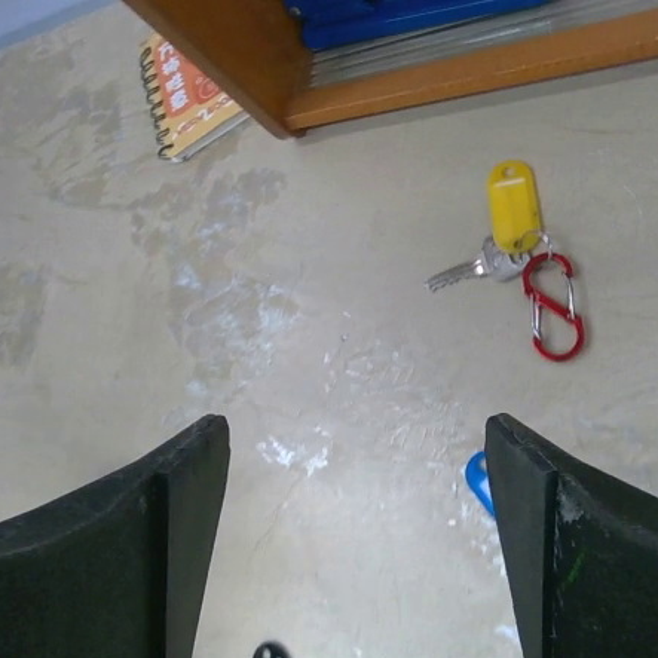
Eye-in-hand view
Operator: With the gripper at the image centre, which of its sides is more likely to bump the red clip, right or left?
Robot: right
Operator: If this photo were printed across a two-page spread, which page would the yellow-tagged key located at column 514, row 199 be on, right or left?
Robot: right
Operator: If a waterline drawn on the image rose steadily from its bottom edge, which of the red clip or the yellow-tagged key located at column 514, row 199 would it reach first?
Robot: the red clip
